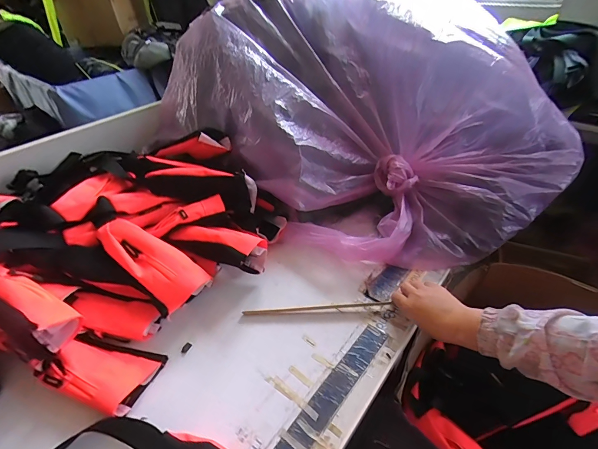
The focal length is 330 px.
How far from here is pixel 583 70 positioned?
3.650 feet

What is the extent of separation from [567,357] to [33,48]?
2.696 m

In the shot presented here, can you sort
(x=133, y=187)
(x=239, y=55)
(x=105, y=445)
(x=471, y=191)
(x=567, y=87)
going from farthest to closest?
(x=567, y=87), (x=239, y=55), (x=133, y=187), (x=471, y=191), (x=105, y=445)

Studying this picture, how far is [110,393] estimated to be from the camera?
49.9cm

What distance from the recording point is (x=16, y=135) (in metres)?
1.766

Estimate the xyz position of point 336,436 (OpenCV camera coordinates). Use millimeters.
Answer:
(52, 288, 463)

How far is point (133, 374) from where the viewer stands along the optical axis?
52.5cm

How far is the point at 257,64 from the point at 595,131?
3.921ft

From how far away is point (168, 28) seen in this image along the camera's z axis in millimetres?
2235

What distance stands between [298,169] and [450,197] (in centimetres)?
33.4

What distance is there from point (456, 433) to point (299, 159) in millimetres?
714

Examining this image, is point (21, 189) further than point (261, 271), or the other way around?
point (21, 189)

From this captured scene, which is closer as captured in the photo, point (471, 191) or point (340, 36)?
point (471, 191)

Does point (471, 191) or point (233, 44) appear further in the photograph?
point (233, 44)

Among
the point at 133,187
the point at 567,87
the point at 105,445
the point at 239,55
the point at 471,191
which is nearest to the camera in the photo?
the point at 105,445

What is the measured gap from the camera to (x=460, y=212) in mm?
669

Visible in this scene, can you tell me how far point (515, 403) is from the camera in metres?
0.770

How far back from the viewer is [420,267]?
66.2cm

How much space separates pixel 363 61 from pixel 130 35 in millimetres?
2036

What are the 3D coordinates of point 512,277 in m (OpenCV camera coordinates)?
(0.637, 0.156, 0.963)

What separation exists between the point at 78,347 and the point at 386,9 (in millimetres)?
949

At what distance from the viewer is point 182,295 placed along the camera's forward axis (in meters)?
0.584

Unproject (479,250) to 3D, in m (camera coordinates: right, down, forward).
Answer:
(0.366, 0.052, 0.654)
